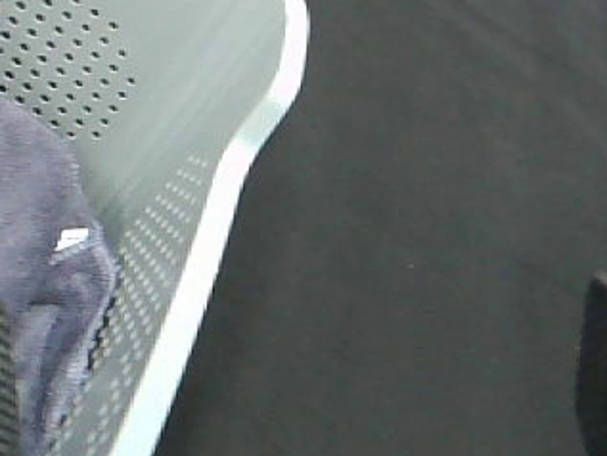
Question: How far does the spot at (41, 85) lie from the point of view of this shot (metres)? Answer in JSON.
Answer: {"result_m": 0.457}

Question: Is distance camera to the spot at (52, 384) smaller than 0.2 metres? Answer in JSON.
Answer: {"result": false}

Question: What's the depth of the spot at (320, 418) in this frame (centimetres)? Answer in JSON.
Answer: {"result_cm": 52.0}

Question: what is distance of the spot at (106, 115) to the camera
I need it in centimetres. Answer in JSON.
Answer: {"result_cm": 45.9}

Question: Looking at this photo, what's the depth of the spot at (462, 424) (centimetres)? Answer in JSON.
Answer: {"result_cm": 57.6}

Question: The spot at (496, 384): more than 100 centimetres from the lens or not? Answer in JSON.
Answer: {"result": false}

